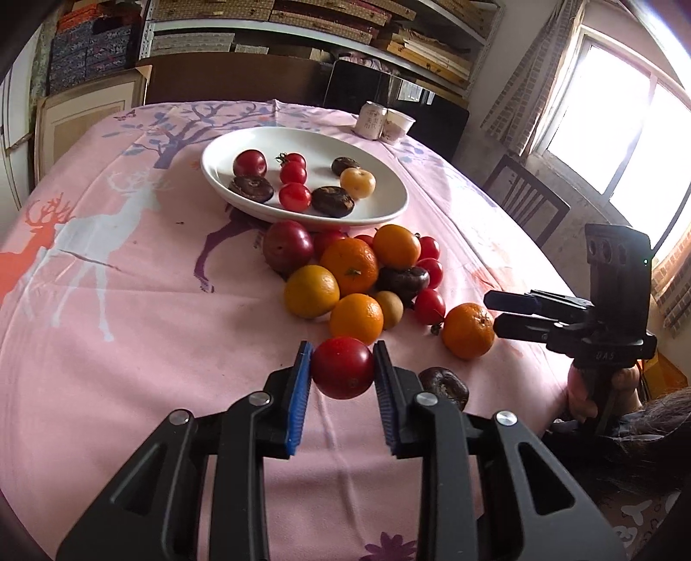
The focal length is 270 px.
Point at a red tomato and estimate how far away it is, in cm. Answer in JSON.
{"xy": [342, 368], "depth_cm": 10.5}
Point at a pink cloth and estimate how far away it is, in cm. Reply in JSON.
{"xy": [129, 345], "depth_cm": 12.6}
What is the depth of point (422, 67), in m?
1.09
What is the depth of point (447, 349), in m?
0.20
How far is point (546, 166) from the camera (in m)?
1.09
